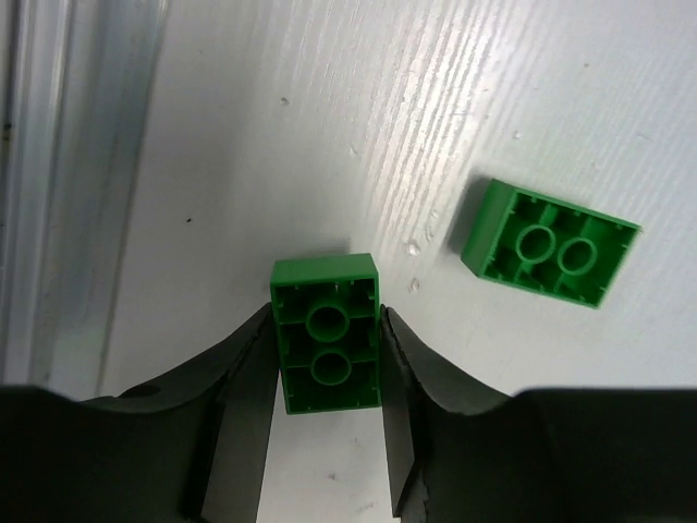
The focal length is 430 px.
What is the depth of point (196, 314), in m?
0.163
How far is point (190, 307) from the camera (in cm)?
16.2
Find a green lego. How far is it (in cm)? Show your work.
Pixel: (540, 244)
Endpoints: (474, 224), (616, 269)
Span in the image = √((616 − 474)² + (269 − 224)²) = 149 px
Physical span ≈ 5.0 cm
Depth = focal length × physical span ÷ span in the image = 430 × 5.0 ÷ 149 = 14.4 cm
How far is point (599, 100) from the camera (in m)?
0.146
